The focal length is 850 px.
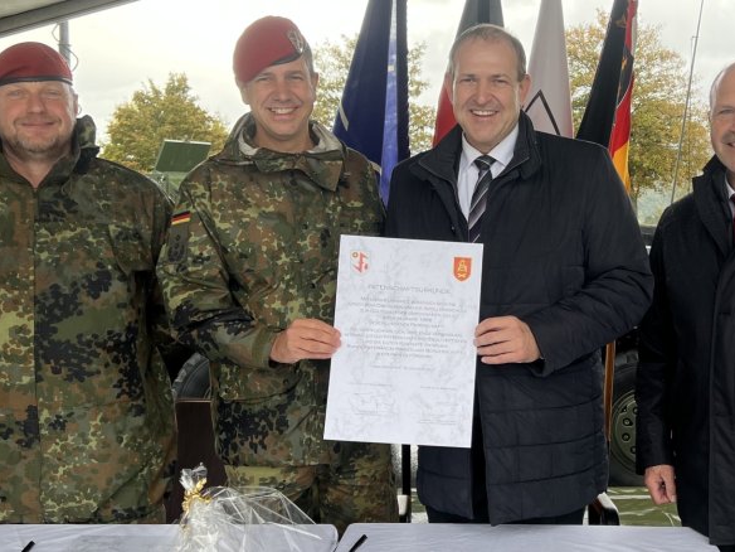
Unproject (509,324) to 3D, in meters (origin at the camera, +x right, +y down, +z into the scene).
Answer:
(0.31, 0.11, 1.86)

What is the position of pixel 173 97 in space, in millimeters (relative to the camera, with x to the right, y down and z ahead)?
(-5664, -5195, 25089)

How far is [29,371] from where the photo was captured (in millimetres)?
2605

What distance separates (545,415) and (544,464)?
0.37ft

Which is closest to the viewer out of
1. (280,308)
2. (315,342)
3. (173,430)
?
(315,342)

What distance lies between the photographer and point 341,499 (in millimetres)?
2388

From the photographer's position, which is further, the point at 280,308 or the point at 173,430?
the point at 173,430

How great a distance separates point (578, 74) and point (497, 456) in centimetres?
2151

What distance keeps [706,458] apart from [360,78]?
110 inches

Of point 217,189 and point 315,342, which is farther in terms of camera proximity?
point 217,189

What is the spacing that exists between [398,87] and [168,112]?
22.0m

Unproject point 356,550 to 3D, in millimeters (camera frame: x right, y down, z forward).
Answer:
(-21, 543, 1695)

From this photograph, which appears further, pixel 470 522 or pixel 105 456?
pixel 105 456

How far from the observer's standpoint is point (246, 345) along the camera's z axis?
212cm

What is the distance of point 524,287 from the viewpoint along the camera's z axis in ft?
6.63

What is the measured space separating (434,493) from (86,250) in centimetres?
131

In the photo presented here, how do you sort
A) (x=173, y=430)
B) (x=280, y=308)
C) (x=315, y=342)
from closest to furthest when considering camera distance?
(x=315, y=342), (x=280, y=308), (x=173, y=430)

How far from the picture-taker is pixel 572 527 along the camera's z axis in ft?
6.00

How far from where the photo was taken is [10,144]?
8.66 ft

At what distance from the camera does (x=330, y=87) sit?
21.4m

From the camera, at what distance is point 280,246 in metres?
2.32

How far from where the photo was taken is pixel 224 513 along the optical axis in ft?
5.20

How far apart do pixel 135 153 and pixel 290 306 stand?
2366 centimetres
